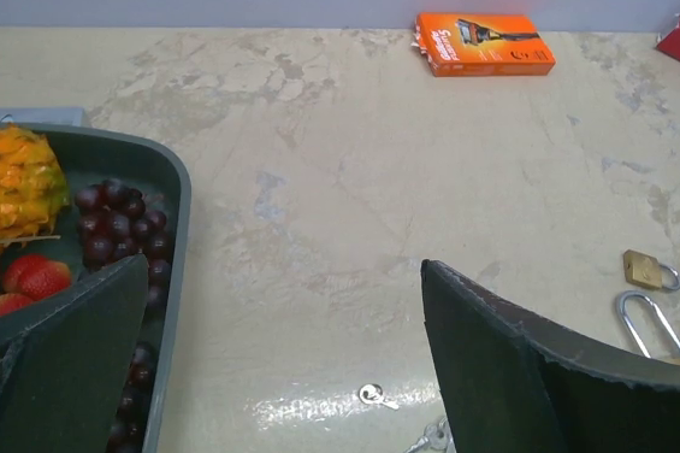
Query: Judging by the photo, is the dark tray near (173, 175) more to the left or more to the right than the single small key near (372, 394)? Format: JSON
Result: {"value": "left"}
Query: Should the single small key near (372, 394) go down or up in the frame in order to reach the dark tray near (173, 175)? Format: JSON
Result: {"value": "up"}
